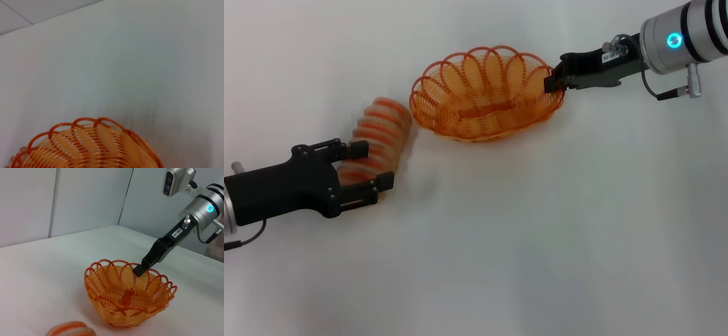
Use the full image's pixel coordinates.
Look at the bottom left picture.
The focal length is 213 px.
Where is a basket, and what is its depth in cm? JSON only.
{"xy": [105, 308], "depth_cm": 27.4}
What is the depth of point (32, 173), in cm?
44.2
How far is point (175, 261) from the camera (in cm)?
63.7
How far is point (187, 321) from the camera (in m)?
0.36
